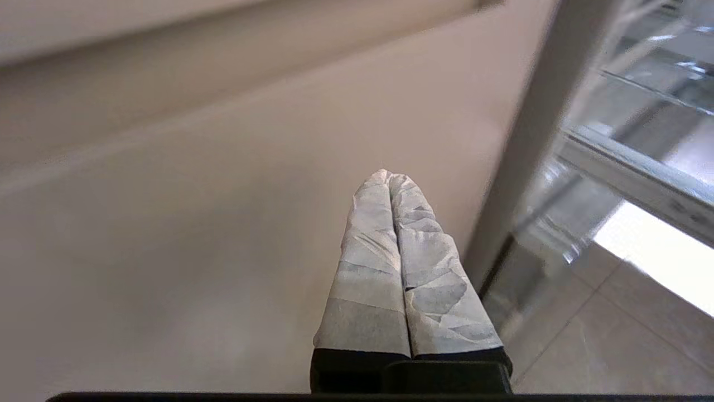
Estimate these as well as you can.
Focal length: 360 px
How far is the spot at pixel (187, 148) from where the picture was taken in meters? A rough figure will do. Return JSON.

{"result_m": 0.15}

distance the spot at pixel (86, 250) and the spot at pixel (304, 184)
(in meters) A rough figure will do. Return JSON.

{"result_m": 0.11}

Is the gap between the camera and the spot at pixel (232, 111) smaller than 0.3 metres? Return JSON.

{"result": true}

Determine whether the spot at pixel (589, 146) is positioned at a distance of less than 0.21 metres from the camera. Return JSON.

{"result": false}

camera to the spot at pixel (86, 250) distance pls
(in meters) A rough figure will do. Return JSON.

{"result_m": 0.15}

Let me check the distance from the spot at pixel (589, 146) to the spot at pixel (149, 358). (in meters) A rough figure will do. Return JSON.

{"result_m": 0.56}

